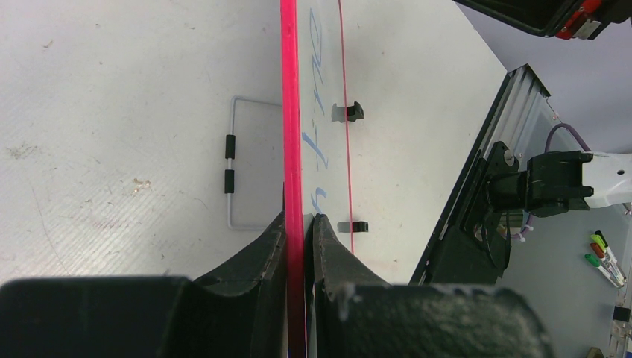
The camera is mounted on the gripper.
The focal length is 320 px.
closer one (point <182, 133>, point <575, 168>):
Point <182, 133>.
closer one (point <437, 77>, point <34, 93>):
Point <34, 93>.
closer one (point <249, 230>, point <384, 99>):
Point <249, 230>.
distance camera to point <127, 54>:
327 millimeters.
point <182, 133> distance from point <34, 93>:
129 millimeters.
